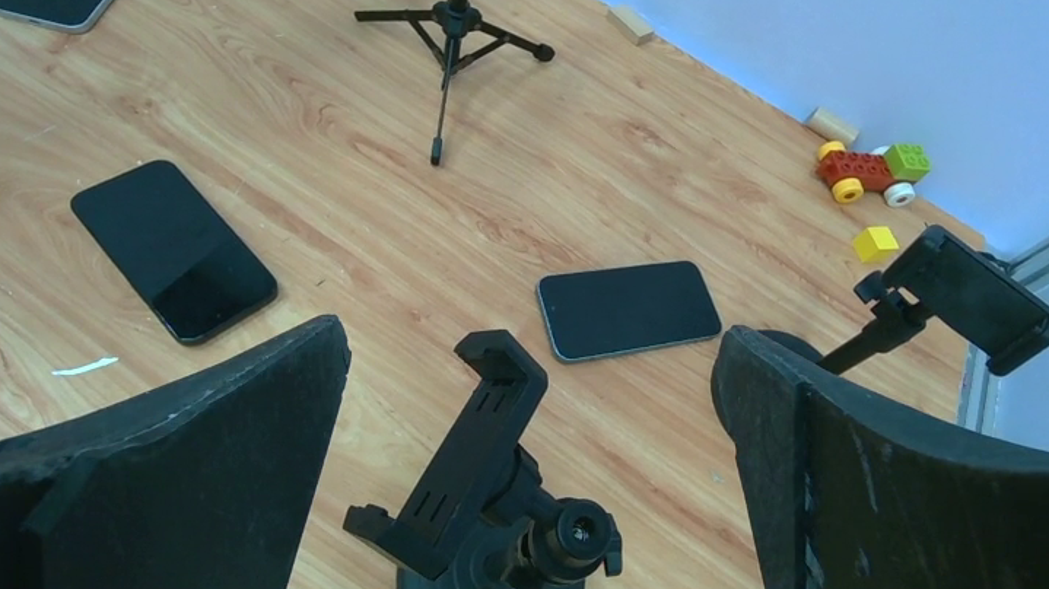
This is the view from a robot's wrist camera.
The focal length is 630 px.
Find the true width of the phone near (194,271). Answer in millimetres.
73

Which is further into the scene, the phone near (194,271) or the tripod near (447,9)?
tripod

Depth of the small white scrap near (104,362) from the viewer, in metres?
0.384

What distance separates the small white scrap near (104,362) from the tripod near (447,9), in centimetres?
35.9

